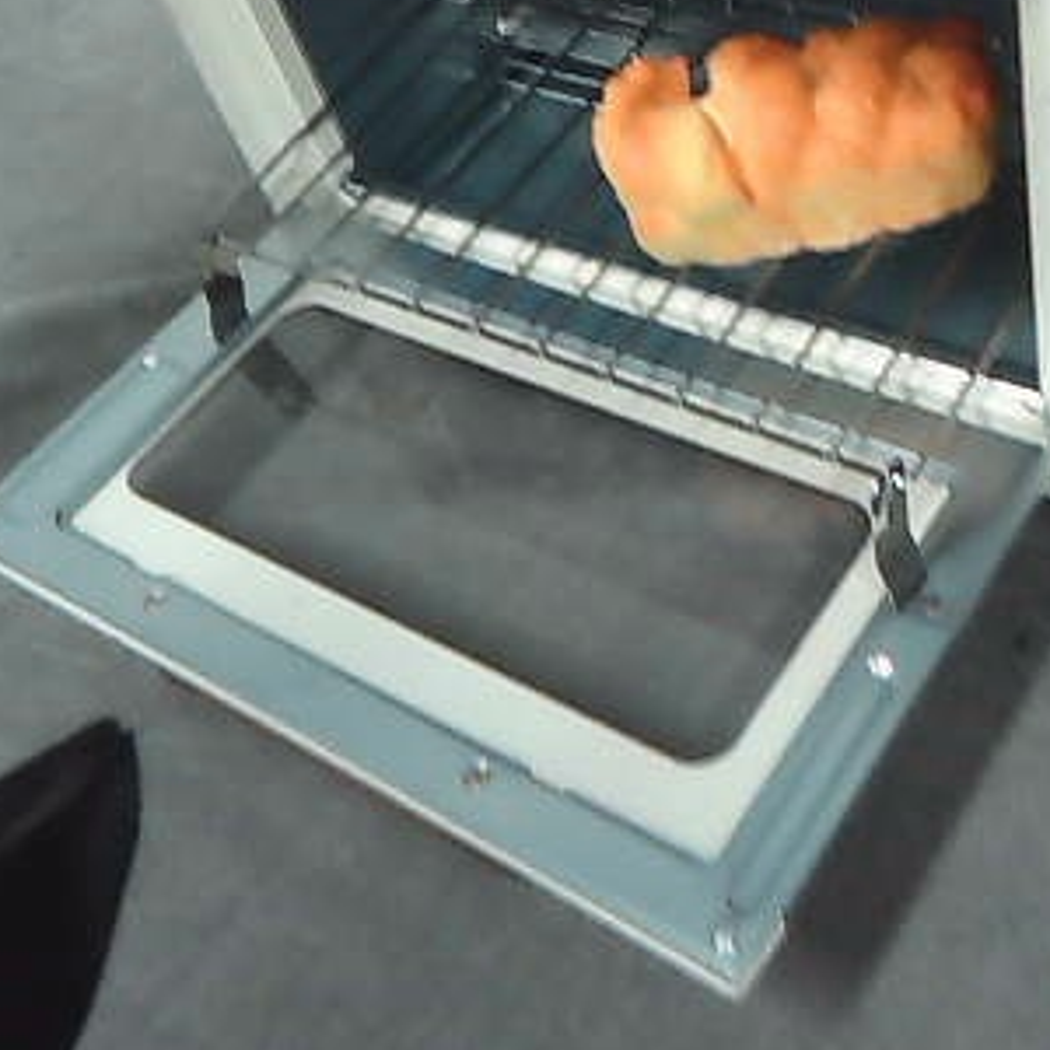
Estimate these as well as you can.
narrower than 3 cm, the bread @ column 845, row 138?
No
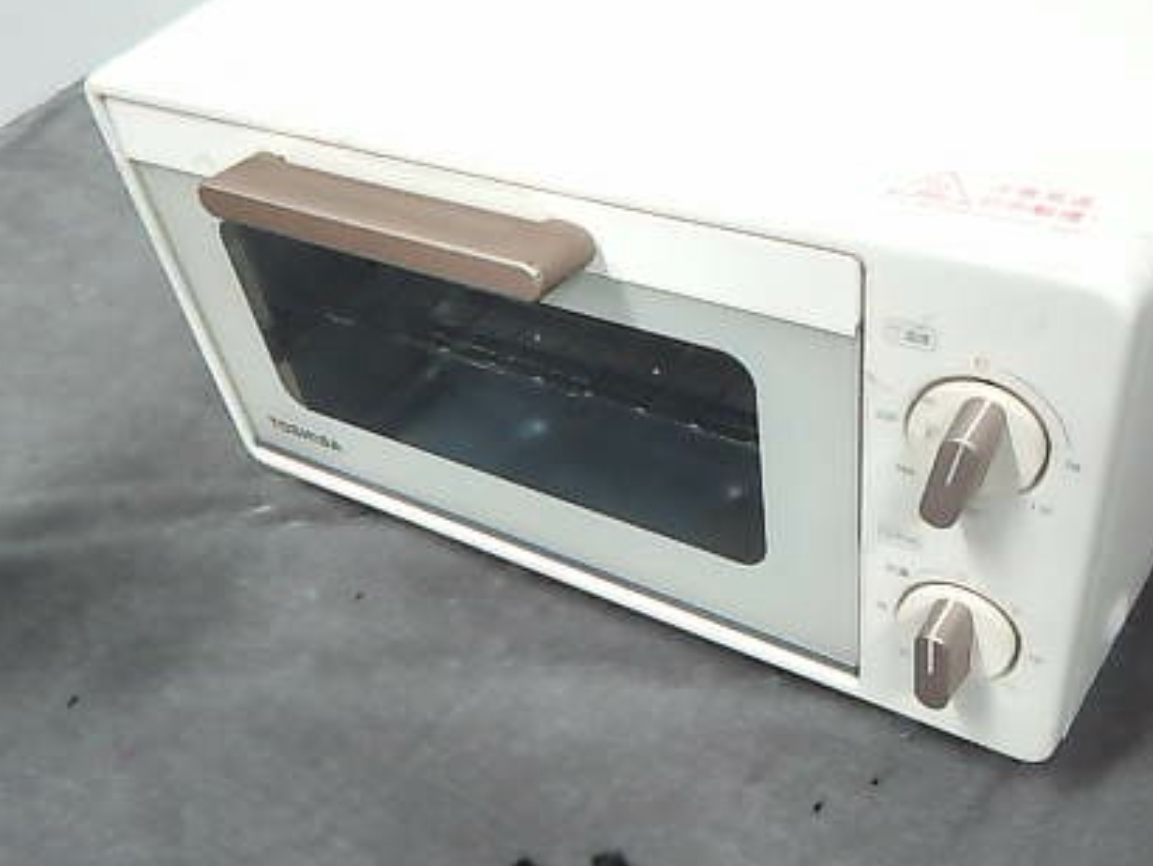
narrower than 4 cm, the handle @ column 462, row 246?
Yes
